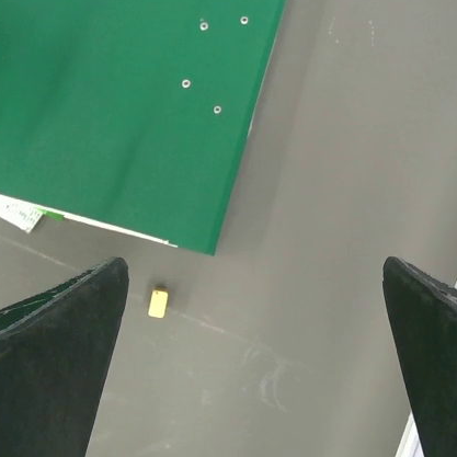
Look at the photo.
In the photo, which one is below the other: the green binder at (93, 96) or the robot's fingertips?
the robot's fingertips

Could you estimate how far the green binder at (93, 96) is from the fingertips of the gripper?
26.7 centimeters

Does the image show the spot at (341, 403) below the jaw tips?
yes

